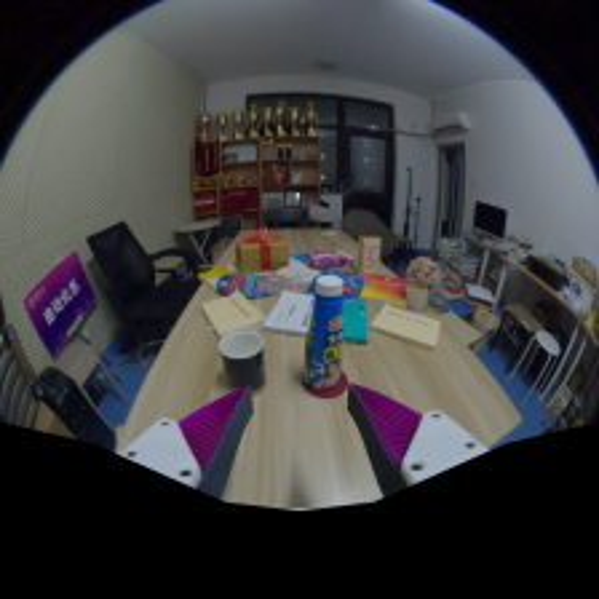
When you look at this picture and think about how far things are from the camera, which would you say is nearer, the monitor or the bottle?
That would be the bottle.

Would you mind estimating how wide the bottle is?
1.8 inches or so.

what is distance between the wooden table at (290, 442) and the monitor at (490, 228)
116.8 inches

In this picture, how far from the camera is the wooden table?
The depth is 12.6 inches.

